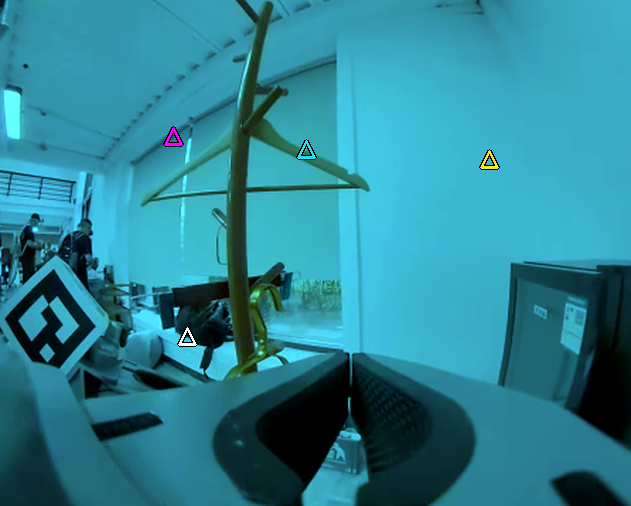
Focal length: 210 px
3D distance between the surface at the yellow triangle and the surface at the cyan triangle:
43.7 inches
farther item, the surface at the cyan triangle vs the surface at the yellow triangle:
the surface at the cyan triangle
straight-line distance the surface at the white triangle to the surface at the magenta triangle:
90.3 inches
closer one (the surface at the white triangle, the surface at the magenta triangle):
the surface at the white triangle
